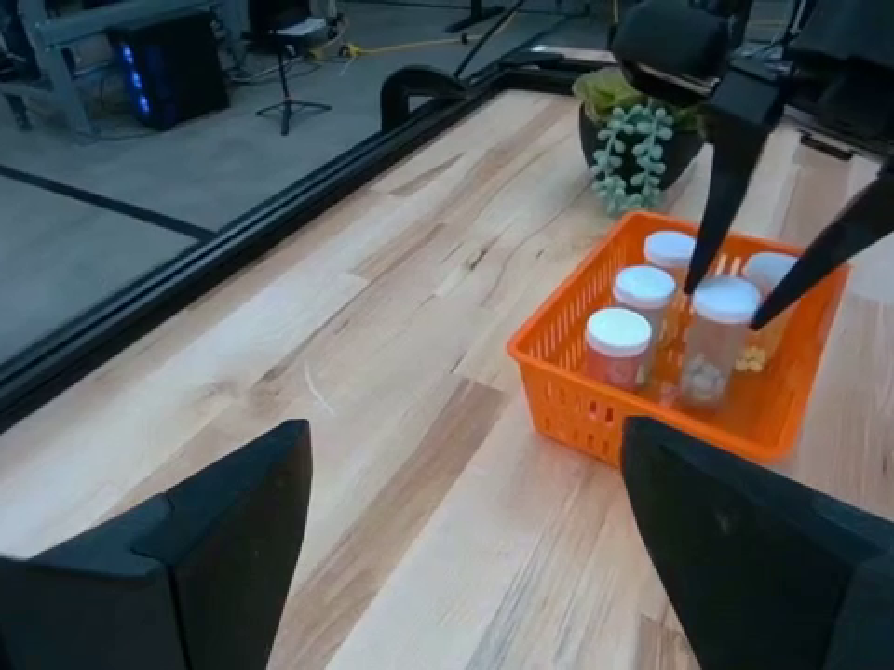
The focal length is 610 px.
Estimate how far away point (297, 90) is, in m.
3.596
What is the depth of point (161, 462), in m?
0.298
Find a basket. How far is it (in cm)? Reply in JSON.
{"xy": [582, 410], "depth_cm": 25.6}
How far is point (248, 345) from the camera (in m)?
0.368
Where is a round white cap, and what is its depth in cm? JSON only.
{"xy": [725, 298], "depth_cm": 26.2}
